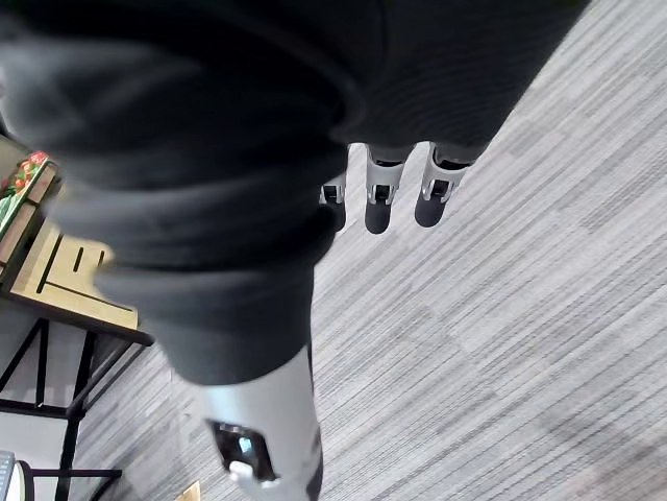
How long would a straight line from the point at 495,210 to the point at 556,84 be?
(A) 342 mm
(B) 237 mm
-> A
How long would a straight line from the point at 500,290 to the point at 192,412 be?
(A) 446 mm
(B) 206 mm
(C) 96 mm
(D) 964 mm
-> D
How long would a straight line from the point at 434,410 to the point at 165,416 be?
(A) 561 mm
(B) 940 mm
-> B
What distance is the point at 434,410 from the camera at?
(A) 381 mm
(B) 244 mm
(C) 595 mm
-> C
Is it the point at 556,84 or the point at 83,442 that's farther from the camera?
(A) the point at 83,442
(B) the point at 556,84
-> A
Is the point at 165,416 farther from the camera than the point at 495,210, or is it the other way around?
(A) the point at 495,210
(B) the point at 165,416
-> B
